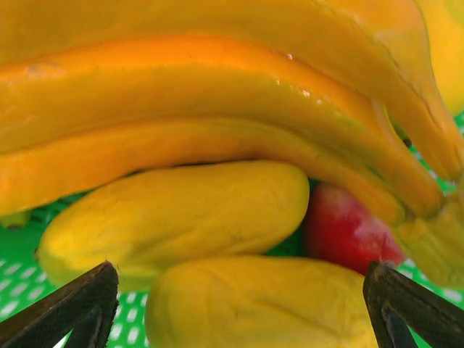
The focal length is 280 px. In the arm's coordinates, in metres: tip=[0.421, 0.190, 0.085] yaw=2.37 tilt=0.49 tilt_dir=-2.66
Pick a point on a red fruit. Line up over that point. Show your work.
Red fruit: at (345, 235)
Where the gripper would land: (237, 271)
Gap right in the picture ≈ 0.054 m
Gap up in the picture ≈ 0.006 m
Picture right, in the arm's axes = (cos(yaw), sin(yaw)) = (cos(2.37), sin(2.37)) = (-0.717, 0.697)
Picture up, in the arm's axes = (-sin(yaw), cos(yaw)) = (-0.697, -0.717)
Move = gap right · picture right + gap up · picture up = 0.054 · (-0.717, 0.697) + 0.006 · (-0.697, -0.717) = (-0.043, 0.033) m
Target = tip + move = (0.421, 0.190) + (-0.043, 0.033) = (0.378, 0.223) m
Length of the move = √((-0.043)² + 0.033²) = 0.054 m
Already lined up (within 0.02 m)? 0.054 ≥ 0.02, so no
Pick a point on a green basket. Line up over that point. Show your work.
Green basket: at (25, 284)
Where the gripper would land: (237, 271)
Gap right in the picture ≈ -0.104 m
Gap up in the picture ≈ -0.022 m
Picture right, in the arm's axes = (cos(yaw), sin(yaw)) = (cos(2.37), sin(2.37)) = (-0.717, 0.697)
Picture up, in the arm's axes = (-sin(yaw), cos(yaw)) = (-0.697, -0.717)
Move = gap right · picture right + gap up · picture up = -0.104 · (-0.717, 0.697) + (-0.022) · (-0.697, -0.717) = (0.090, -0.057) m
Target = tip + move = (0.421, 0.190) + (0.090, -0.057) = (0.511, 0.133) m
Length of the move = √(0.090² + (-0.057)²) = 0.107 m
Already lined up (within 0.02 m)? 0.107 ≥ 0.02, so no
